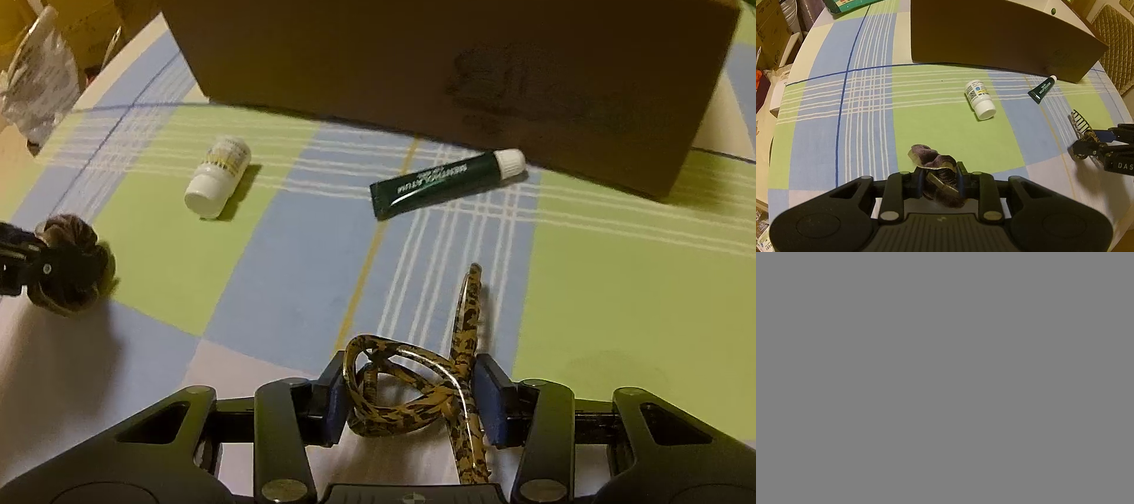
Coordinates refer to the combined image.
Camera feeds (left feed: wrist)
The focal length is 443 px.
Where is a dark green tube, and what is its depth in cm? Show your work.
Pixel: (444, 185)
Edge pixels: (371, 203), (525, 160)
Size in pixels = sqrt((525 - 371)**2 + (203 - 160)**2) = 160 px
True size ~ 8.4 cm
Depth = focal length * true size / size in pixels = 443 * 8.4 / 160 = 23.3 cm
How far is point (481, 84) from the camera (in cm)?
20.4
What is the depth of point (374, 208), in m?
0.228
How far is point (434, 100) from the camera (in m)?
0.226
